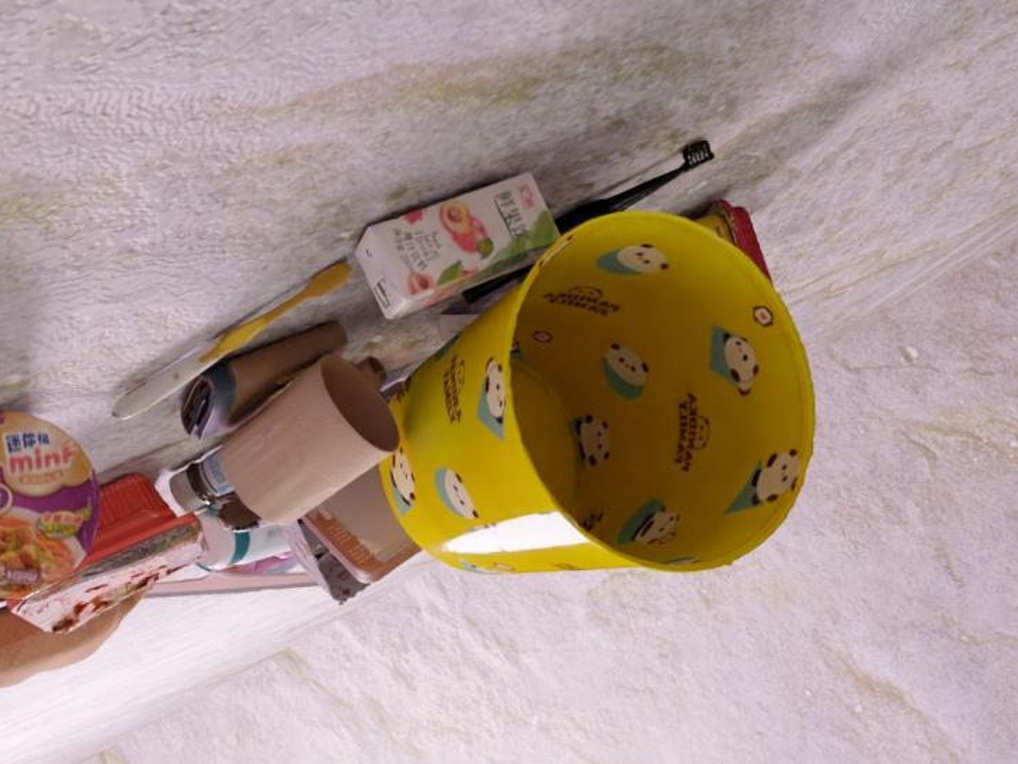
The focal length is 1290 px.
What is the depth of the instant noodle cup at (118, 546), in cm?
108.5
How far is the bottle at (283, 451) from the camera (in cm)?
109.4
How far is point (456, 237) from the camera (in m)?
0.797
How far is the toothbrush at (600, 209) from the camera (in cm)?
96.0
